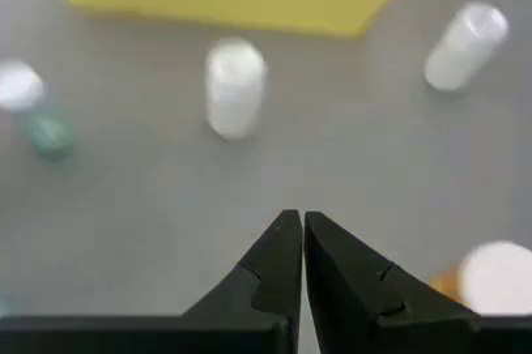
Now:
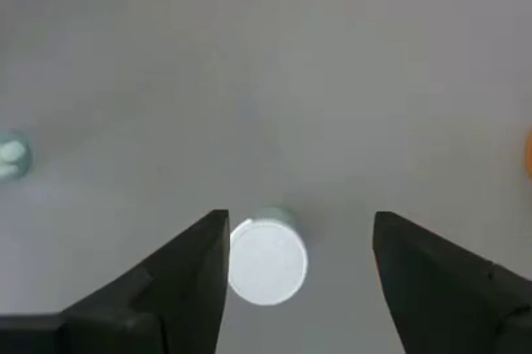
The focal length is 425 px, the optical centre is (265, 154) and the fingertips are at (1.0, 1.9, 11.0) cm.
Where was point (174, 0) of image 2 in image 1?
[150, 190]
